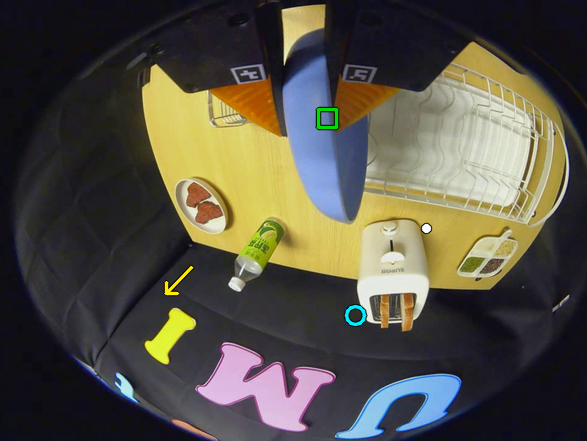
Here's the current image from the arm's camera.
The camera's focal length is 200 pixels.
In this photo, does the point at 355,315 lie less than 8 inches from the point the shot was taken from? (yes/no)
No.
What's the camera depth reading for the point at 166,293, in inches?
26.5 inches.
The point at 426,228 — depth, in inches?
13.2 inches.
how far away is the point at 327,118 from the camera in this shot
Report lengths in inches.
3.2 inches.
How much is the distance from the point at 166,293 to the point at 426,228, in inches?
36.9 inches.
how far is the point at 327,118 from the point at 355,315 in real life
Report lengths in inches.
22.6 inches.
